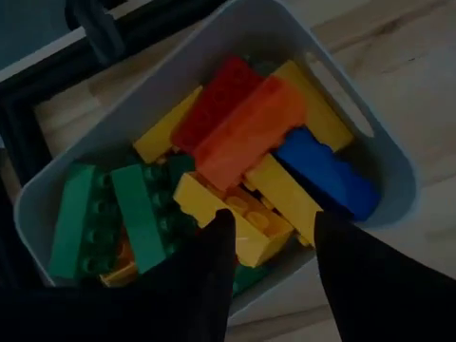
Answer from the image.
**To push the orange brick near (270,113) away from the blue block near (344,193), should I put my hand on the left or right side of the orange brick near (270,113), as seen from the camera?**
Right.

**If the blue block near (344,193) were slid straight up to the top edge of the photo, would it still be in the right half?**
Yes.

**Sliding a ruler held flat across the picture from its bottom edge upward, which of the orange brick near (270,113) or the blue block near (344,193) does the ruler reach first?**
The blue block.

